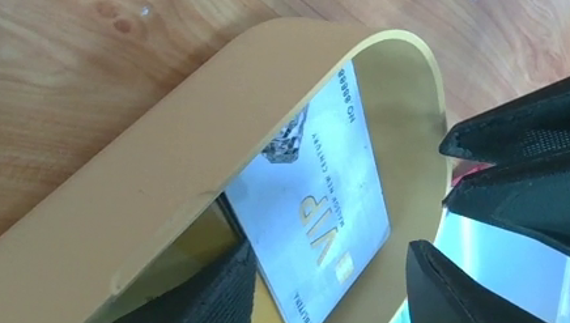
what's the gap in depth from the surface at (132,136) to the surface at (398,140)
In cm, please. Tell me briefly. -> Roughly 5.5 cm farther from the camera.
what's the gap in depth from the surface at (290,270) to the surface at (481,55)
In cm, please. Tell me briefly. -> Roughly 12.2 cm farther from the camera.
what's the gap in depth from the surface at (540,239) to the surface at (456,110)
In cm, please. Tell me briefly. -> Roughly 12.3 cm farther from the camera.
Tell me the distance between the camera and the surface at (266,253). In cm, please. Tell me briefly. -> About 15.5 cm.
